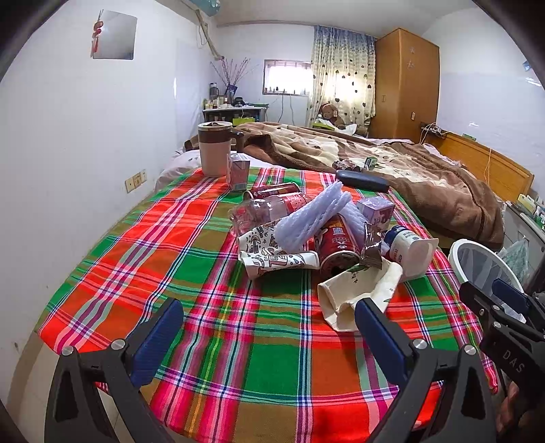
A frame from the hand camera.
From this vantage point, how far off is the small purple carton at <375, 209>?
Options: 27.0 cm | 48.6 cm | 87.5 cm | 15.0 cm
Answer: 27.0 cm
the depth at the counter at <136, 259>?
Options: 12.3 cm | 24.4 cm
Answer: 24.4 cm
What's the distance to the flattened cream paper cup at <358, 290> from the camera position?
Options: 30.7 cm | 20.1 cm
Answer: 20.1 cm
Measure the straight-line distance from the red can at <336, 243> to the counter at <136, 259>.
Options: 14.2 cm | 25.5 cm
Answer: 25.5 cm
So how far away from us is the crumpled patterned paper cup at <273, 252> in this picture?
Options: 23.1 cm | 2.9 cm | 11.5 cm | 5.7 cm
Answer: 23.1 cm
